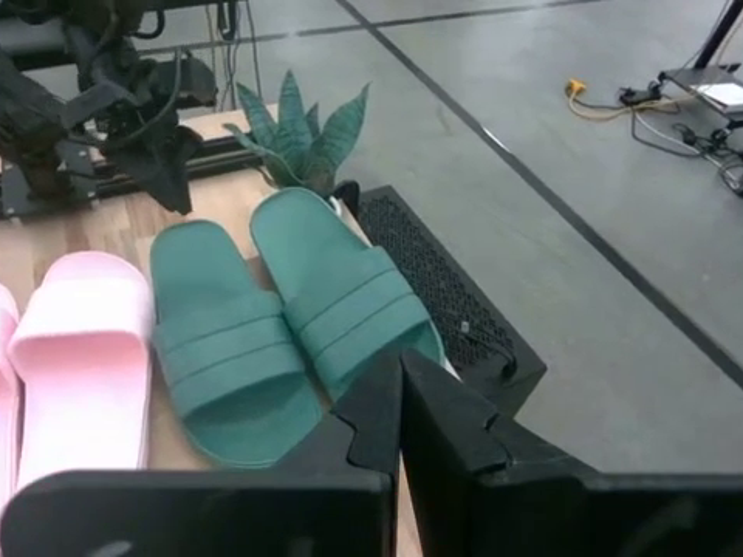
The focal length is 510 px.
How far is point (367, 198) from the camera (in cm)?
122.8
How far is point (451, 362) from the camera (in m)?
0.94
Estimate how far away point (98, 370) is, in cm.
37.7
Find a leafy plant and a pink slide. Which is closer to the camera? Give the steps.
Leafy plant: pixel (305, 149), depth: about 60.4 cm
Pink slide: pixel (78, 350), depth: about 37.1 cm
Compare the depths: 37.1 < 60.4
Closer to the camera: pink slide
